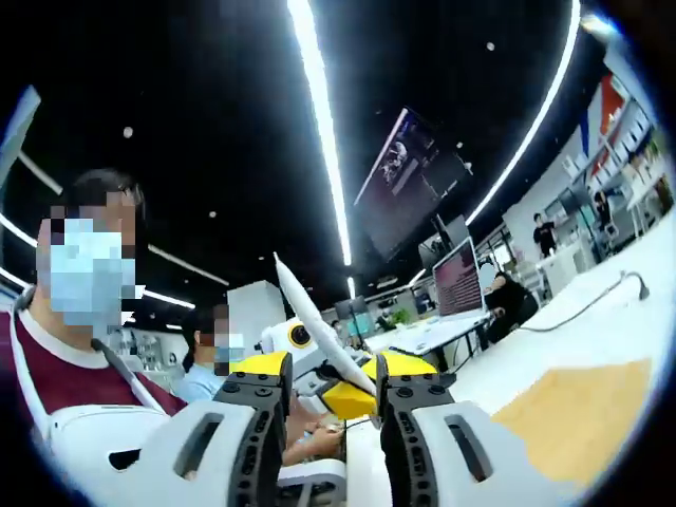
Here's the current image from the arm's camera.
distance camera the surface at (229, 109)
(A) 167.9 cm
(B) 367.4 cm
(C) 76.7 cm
(A)
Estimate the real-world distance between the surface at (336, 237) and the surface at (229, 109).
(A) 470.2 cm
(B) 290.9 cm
(B)
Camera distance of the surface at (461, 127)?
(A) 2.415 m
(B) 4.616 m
(A)
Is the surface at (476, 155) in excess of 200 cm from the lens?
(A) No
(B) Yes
(B)
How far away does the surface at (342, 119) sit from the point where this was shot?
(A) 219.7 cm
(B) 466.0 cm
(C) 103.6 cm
(A)
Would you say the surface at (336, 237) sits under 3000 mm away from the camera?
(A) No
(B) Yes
(A)
